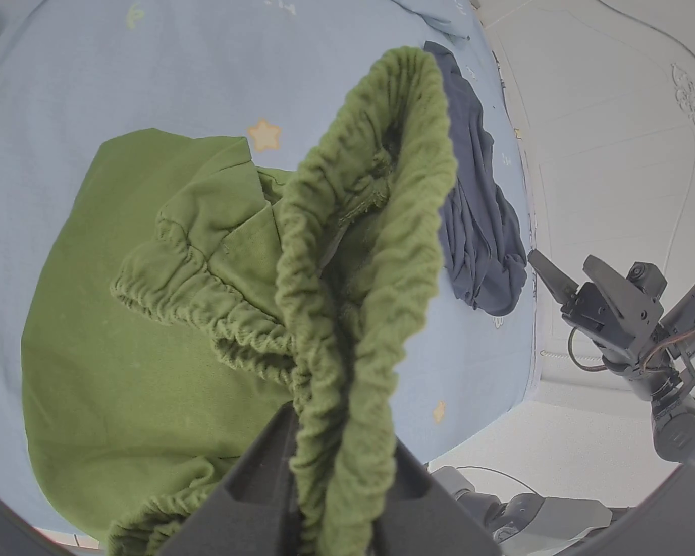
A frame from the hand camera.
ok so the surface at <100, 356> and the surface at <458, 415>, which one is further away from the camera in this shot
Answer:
surface at <458, 415>
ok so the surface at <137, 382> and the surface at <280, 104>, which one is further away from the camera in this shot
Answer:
surface at <280, 104>
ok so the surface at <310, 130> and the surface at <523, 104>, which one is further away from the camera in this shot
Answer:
surface at <523, 104>
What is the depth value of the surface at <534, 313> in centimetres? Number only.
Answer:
62.5
